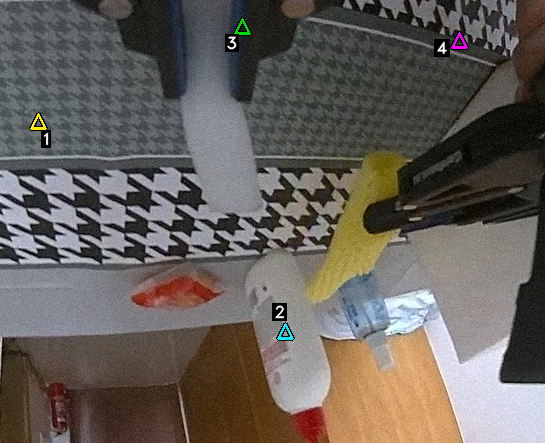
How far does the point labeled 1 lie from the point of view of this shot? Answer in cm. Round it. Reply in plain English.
About 20 centimeters.
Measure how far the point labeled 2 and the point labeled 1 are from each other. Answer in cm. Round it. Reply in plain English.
Estimated: 26 centimeters.
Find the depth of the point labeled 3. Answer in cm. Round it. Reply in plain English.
Its depth is about 8 centimeters.
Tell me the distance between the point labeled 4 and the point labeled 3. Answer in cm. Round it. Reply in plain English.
Close to 22 centimeters.
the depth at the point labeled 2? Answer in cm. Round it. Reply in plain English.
The point labeled 2 sits about 35 centimeters away.
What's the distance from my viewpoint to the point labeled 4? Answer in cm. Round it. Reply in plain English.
About 24 centimeters.
